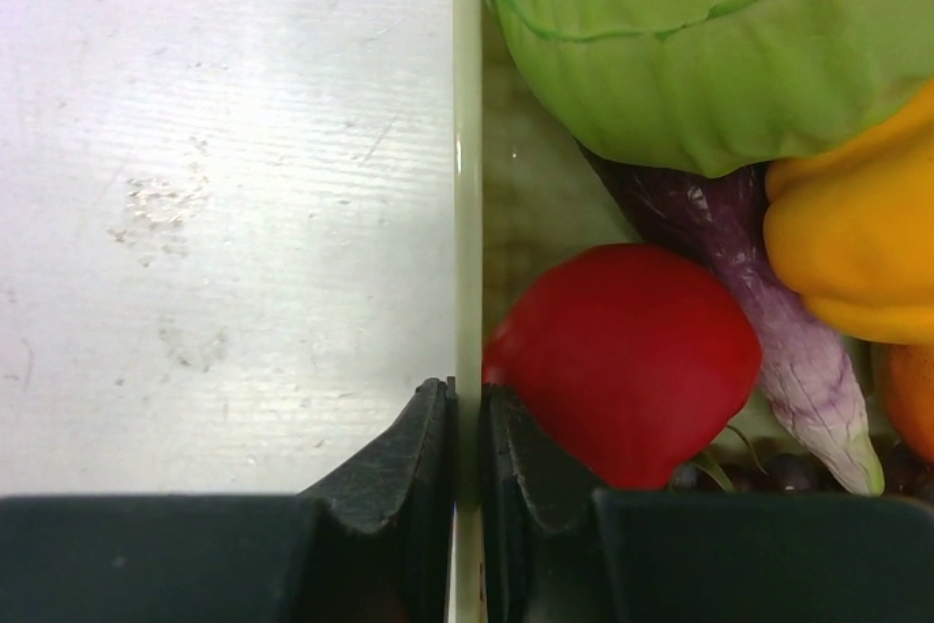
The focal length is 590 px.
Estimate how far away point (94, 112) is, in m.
0.191
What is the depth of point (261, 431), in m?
0.215
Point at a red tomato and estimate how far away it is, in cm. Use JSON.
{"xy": [622, 349], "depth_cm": 14.9}
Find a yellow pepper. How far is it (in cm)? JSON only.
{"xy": [915, 217], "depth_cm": 12.6}
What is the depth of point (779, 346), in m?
0.175
